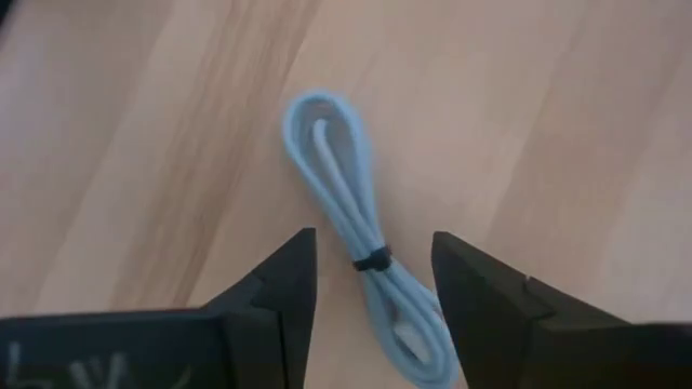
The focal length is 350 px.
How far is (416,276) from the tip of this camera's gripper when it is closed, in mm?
28

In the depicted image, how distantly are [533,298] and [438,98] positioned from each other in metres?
0.084

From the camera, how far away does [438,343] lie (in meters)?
0.118

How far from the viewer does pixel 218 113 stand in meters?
0.121

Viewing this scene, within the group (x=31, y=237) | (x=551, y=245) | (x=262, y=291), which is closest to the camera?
(x=262, y=291)

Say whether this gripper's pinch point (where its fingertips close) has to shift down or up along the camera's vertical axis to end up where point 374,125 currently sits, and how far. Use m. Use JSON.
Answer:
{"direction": "up", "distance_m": 0.043}

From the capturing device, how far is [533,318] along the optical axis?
6.0 cm

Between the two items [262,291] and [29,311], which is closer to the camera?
[262,291]

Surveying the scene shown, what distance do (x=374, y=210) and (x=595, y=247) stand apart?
9.4 centimetres

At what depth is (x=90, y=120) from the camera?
0.116 meters

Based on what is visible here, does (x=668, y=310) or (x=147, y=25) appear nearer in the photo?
(x=147, y=25)

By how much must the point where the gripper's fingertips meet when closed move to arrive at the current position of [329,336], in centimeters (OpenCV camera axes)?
(-1.7, 3.3, 1.7)

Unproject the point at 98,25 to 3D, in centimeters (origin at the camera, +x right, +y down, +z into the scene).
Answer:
(-8.2, -5.6, 11.6)

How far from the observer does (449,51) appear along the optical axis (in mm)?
130

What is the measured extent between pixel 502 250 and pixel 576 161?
46mm

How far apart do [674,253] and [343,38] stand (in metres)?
0.158

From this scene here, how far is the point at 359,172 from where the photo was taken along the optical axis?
0.116 m

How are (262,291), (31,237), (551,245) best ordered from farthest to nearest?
1. (551,245)
2. (31,237)
3. (262,291)

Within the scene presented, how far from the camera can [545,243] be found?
0.136 m

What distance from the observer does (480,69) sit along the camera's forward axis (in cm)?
13.1

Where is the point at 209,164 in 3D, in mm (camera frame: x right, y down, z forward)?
(-47, -10, 120)

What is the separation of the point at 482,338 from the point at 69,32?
0.152 meters

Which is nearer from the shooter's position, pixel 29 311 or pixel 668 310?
pixel 29 311

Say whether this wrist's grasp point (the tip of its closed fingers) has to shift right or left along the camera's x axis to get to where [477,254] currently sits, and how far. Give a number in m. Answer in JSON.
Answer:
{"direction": "right", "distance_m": 0.023}

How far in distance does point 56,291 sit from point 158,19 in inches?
3.81

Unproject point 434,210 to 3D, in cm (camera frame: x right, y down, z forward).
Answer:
(3.3, 0.6, 13.0)

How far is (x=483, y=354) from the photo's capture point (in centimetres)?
7.2
